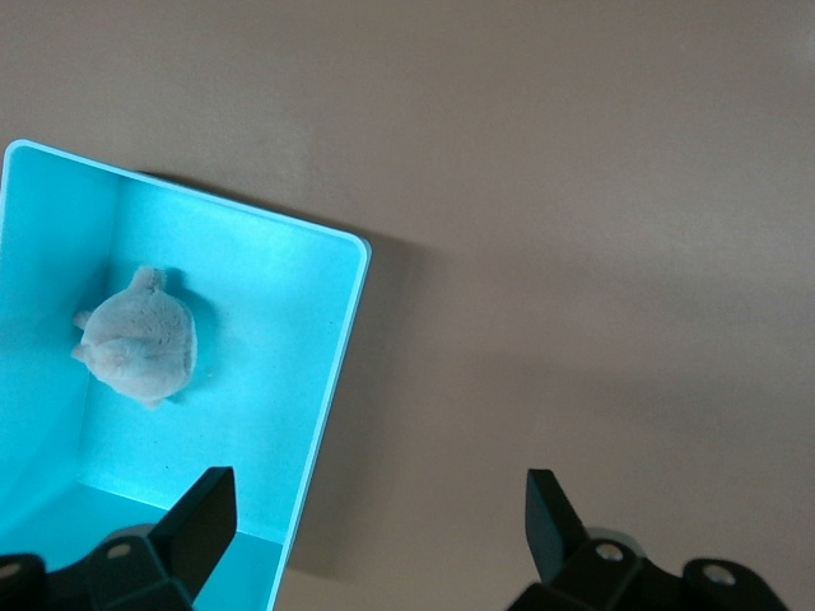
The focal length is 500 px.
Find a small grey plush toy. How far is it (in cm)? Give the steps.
Location: (136, 346)
Edges: (107, 299), (175, 391)
Apparent size = √((175 - 107)² + (391 - 299)²) = 114 px
Real size ≈ 8.7 cm
Depth = focal length · real size / apparent size = 500 · 8.7 / 114 = 38.2 cm
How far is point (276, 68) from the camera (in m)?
0.39
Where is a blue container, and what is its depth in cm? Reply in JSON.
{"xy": [94, 465], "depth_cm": 46.5}
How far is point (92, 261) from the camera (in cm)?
41.0
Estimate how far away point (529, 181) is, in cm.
39.4
